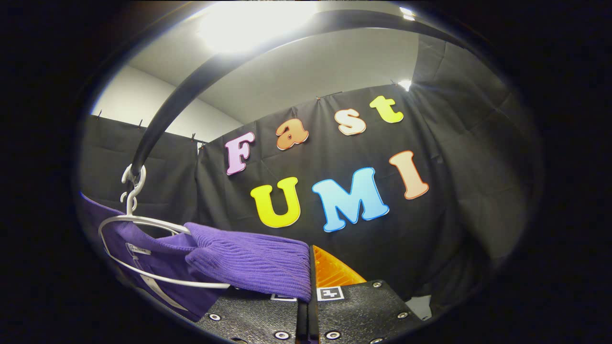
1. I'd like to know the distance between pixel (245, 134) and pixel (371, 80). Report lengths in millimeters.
2587 mm
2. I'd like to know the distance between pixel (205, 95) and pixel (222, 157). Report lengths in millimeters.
1916 mm
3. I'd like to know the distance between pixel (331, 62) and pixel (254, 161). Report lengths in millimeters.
2172 mm
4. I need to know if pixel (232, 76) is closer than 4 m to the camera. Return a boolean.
True
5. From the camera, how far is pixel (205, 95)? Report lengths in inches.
73.8 in
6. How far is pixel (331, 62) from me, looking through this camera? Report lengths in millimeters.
1754 mm
